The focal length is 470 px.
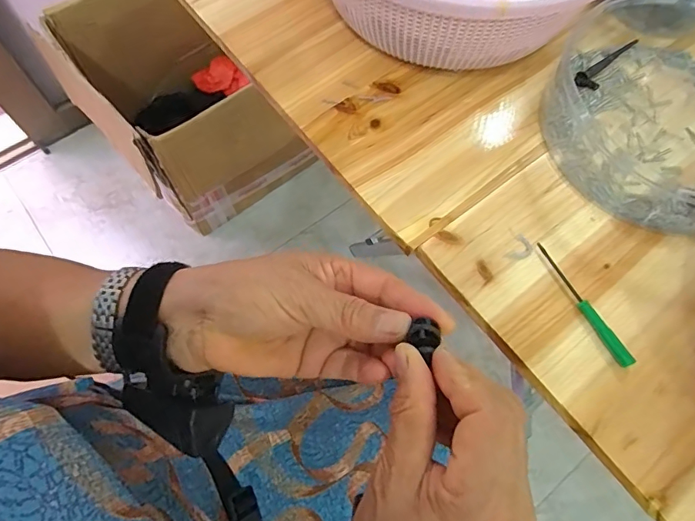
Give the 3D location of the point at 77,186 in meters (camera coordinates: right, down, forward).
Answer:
(-0.708, -0.194, 1.239)

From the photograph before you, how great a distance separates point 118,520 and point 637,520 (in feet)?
3.644

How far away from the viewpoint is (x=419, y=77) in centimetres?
41.1

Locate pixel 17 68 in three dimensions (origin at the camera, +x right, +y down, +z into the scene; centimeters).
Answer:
(-82.8, -48.1, 118.5)

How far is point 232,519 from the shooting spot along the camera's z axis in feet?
1.108

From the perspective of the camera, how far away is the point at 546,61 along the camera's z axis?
1.366ft

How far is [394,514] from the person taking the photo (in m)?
0.189

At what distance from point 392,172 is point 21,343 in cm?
27.1

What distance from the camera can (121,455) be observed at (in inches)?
12.12

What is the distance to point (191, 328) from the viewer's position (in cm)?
25.3

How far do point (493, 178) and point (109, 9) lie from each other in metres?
1.057

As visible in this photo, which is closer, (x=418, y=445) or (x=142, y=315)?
(x=418, y=445)

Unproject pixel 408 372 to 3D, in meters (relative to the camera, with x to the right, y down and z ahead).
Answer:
(0.028, 0.051, 0.216)

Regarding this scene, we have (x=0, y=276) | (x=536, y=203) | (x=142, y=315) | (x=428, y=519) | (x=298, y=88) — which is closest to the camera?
(x=428, y=519)

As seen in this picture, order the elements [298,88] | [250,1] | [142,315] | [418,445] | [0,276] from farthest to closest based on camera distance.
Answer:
[250,1]
[298,88]
[0,276]
[142,315]
[418,445]

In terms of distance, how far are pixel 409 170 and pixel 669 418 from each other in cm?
24.3

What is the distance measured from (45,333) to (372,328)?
18.8 centimetres

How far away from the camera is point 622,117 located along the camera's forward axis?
388 millimetres

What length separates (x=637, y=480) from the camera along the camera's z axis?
28.6 cm

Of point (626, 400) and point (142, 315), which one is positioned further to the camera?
point (626, 400)

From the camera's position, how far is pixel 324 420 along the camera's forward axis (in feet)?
1.576

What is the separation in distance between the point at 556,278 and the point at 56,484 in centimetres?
31.8

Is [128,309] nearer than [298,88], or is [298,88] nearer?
[128,309]
